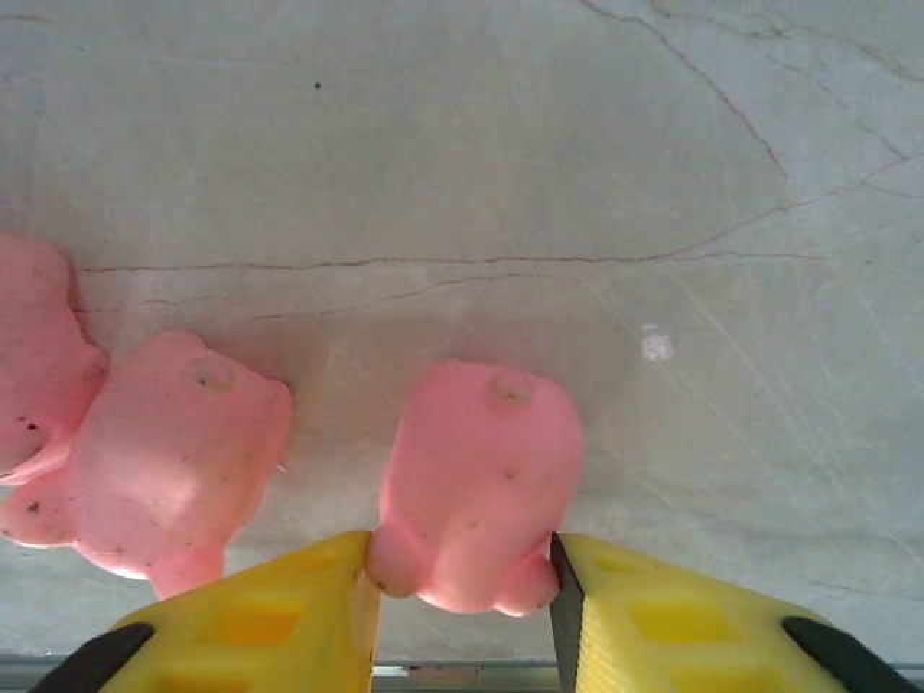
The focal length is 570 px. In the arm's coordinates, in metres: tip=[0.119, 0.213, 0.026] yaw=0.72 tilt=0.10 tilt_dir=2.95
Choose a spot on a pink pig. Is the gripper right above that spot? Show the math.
Pink pig: pixel (484, 478)
Going straight down, the gripper lands at: (464, 562)
Error right in the image ≈ 0.003 m
Error up in the image ≈ 0.020 m
Image right, in the arm's axes = (cos(yaw), sin(yaw)) = (cos(0.72), sin(0.72)) = (0.752, 0.659)
Image up, in the arm's axes = (-sin(yaw), cos(yaw)) = (-0.659, 0.752)
Move = error right × image right + error up × image up = 0.003 × (0.752, 0.659) + 0.020 × (-0.659, 0.752) = (-0.011, 0.017) m
New position = tip + move = (0.119, 0.213) + (-0.011, 0.017) = (0.108, 0.230) m
Distance to move = √((-0.011)² + 0.017²) = 0.02025 m
Lined up (within 0.02 m)? 0.02025 ≥ 0.02, so no
